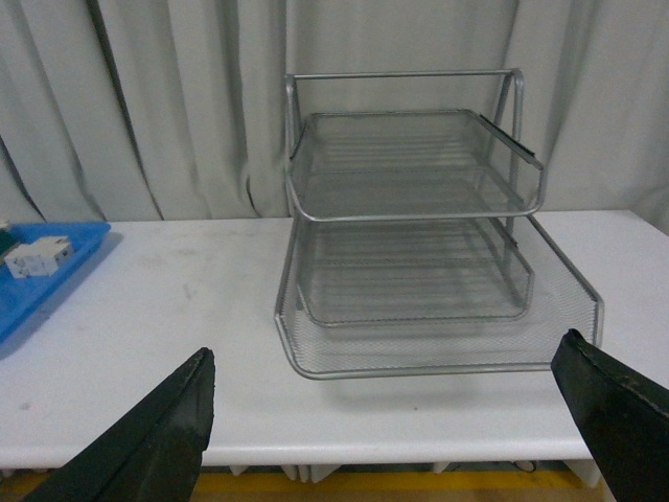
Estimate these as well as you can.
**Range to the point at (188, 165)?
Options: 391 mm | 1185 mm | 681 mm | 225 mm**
681 mm

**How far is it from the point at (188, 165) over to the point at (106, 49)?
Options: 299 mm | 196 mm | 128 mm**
196 mm

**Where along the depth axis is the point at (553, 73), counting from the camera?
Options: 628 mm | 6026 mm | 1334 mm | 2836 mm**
628 mm

